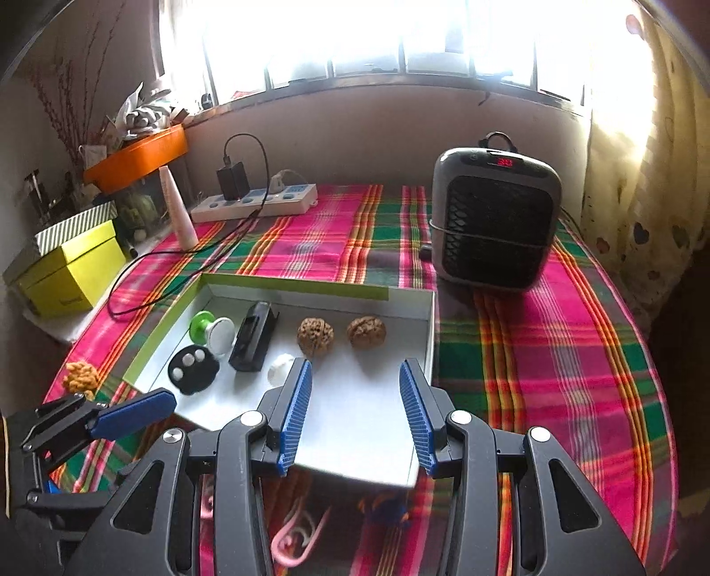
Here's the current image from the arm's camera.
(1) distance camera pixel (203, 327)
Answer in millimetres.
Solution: about 216 mm
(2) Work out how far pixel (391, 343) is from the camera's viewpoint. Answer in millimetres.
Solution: about 217 mm
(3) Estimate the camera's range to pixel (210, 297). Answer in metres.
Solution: about 0.28 m
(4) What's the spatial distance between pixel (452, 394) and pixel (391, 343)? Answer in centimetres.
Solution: about 6 cm
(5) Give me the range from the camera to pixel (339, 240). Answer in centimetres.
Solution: about 34 cm
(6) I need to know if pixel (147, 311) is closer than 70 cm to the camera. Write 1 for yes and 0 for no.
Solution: 1
